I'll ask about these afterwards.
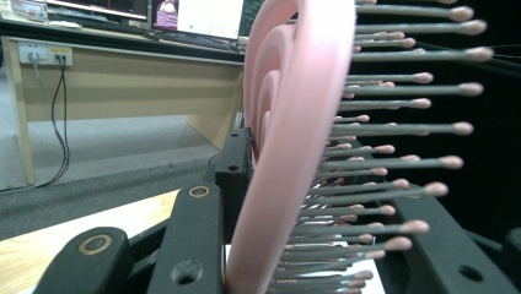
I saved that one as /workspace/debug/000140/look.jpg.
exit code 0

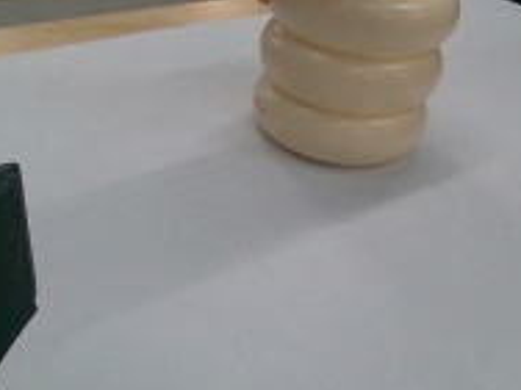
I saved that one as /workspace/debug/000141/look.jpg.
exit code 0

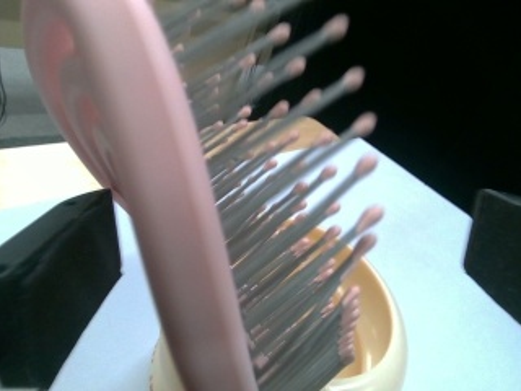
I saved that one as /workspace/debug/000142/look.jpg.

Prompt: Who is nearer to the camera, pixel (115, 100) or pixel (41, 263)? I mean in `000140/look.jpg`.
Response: pixel (41, 263)

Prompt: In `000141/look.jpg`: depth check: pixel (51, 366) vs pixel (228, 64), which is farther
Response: pixel (228, 64)

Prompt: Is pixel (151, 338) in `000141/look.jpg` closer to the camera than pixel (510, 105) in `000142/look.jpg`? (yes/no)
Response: Yes

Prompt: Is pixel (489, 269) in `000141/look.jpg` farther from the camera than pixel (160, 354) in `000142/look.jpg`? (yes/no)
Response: Yes

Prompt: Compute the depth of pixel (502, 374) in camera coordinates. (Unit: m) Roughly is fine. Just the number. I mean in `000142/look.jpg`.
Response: 0.3

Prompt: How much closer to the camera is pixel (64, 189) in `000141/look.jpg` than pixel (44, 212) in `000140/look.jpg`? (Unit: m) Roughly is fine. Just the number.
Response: 0.9

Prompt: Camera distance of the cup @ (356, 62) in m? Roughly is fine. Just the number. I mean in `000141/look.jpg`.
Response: 0.3

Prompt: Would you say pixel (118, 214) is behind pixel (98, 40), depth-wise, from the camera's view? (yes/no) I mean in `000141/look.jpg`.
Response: No

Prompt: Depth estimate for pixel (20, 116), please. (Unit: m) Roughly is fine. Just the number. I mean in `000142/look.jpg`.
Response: 1.4

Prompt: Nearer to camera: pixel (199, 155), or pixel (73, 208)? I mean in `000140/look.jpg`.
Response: pixel (73, 208)

